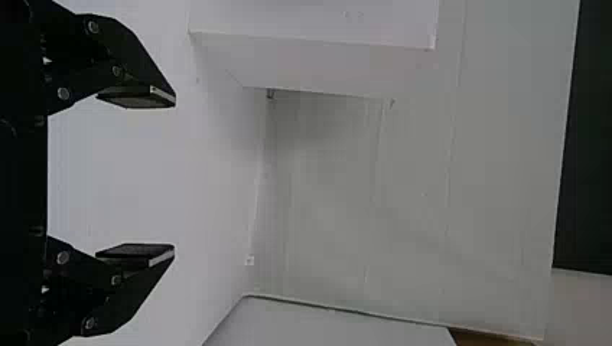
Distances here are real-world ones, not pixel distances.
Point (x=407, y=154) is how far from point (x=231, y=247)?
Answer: It comes to 624 millimetres.
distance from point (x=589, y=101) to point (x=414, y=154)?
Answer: They're about 614 millimetres apart.
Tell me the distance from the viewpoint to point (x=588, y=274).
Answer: That's 1030 millimetres.
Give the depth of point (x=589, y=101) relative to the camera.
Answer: Somewhere near 1027 millimetres.
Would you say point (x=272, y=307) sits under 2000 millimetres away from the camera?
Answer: Yep
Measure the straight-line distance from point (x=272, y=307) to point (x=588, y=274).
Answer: Around 1057 millimetres.
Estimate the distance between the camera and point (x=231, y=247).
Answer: Approximately 881 millimetres.
